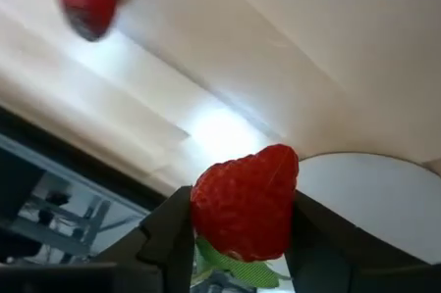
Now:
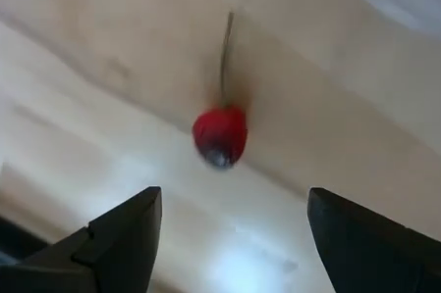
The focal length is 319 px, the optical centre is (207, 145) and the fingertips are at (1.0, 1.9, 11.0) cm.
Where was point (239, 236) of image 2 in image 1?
[137, 103]
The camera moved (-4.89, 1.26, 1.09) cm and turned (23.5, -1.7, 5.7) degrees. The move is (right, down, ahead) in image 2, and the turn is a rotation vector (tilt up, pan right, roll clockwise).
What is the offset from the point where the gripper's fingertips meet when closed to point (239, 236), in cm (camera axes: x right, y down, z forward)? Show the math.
Same point in image 1: (137, 103)
Lens distortion: small
Without the rotation = (137, 103) rotated by (-23.5, 1.7, -5.7) degrees = (147, 243)
Shift in x = 147 − 239 = -92 px
Pixels from centre = 147 − 207 = -60 px
Depth = (focal length × move right − pixels from centre × move ahead) / shift = (319 × (-4.89) − (-60) × 1.09) / (-92) = (-1559.91 − (-65.4)) / (-92) = -1494.51 / (-92) = 16.2 cm
Right of the camera = (x − centre x) × depth / focal length = (239 − 207) × 16.2 / 319 = 1.6 cm
Down from the camera = (y − centre y) × depth / focal length = (236 − 145) × 16.2 / 319 = 4.6 cm
From the fingertips = (right, down, depth) − fingertips = (1.6, 4.6, 16.2) − (1.0, 1.9, 11.0) = (0.6, 2.7, 5.2) cm
Would the fingertips close on that exact spot? no
